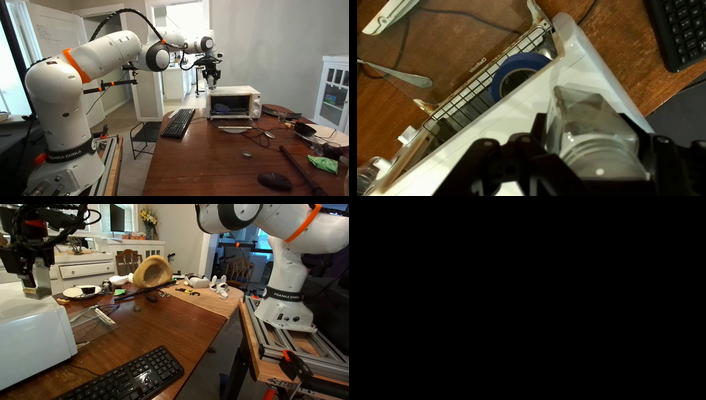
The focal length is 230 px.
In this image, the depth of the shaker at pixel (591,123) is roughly 0.138 meters.
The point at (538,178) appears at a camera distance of 0.095 meters.
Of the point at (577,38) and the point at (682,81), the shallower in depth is the point at (577,38).
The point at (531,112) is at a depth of 0.241 meters.
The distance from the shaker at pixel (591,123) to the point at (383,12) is 0.364 meters.
